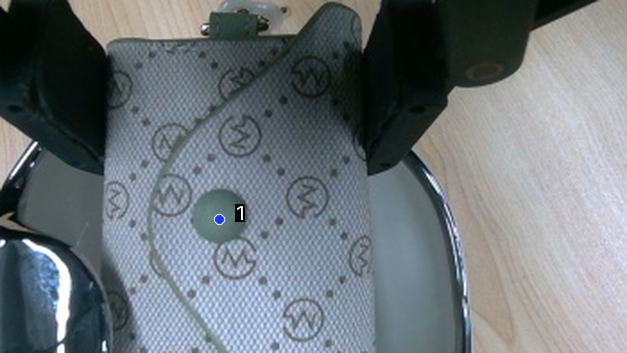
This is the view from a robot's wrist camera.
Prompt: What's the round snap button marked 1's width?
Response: Approx. 0.011 m

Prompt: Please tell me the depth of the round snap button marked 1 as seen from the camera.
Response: Approx. 0.079 m

